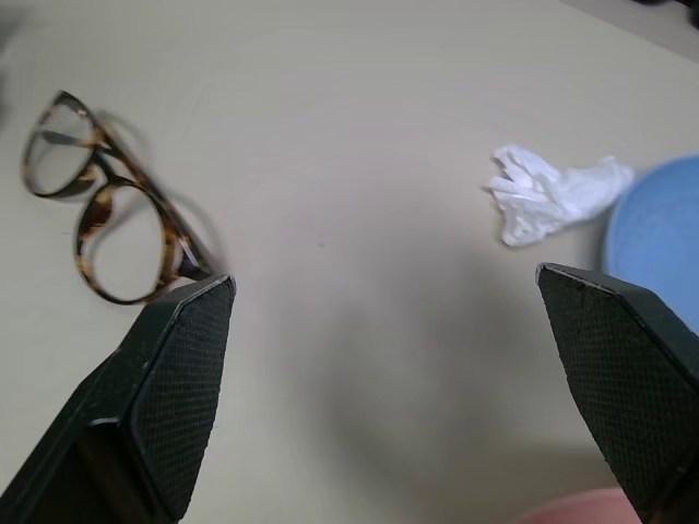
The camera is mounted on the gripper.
How far is the spot at 60,120 from me, looking through this camera in mm? No need to be exact. 229
How far is the spot at 318,461 from me, looking through this camera in mm? No need to be exact. 148
How far is the spot at 308,447 from me, looking through this camera in mm? No need to be exact. 150
How far is the spot at 178,183 from me, looking through this camera in mm? No need to be exact. 214
How far is the spot at 379,263 from me, looking through this camera in mm? No need to be exact. 199
